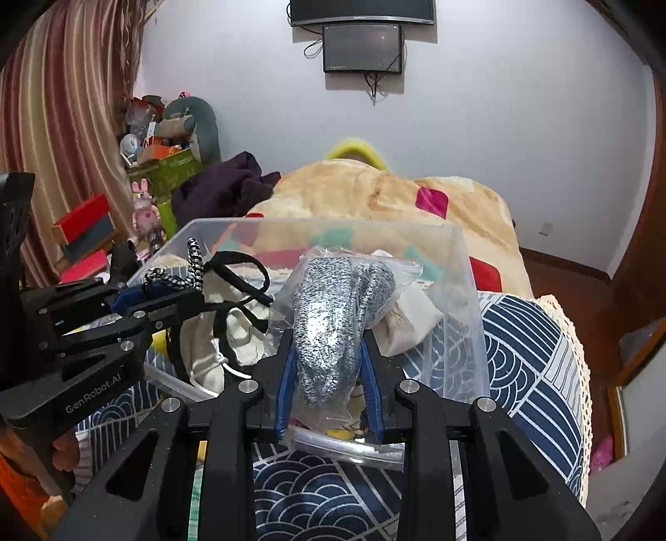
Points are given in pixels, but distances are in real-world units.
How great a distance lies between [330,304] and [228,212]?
0.61 metres

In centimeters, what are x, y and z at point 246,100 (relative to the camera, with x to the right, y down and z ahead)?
(-48.5, -106.7, 124.7)

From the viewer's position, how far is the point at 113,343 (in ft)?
0.28

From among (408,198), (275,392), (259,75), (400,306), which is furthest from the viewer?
(259,75)

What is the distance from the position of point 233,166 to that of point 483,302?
0.71 m

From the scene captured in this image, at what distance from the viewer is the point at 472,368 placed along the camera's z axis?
9.5cm

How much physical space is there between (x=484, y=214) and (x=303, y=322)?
2.101 feet

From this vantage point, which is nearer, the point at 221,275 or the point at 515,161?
the point at 221,275

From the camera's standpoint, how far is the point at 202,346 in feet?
0.53

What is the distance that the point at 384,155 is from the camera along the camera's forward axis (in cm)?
128.7

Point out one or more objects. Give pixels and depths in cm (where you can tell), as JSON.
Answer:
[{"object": "blue-and-white patterned bedspread", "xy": [520, 354], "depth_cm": 14.5}, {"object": "clear plastic bin", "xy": [466, 266]}, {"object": "black-and-white braided cord", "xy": [194, 260]}]

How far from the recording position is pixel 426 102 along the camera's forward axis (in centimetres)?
102.3

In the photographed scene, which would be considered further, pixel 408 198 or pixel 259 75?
pixel 259 75

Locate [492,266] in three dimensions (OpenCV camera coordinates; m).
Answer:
(0.329, -0.020, 0.433)

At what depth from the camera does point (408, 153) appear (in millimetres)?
1239

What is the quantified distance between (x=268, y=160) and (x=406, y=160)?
0.84 metres

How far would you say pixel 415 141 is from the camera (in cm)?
118.2

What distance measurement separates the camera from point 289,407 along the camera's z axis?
7.9cm
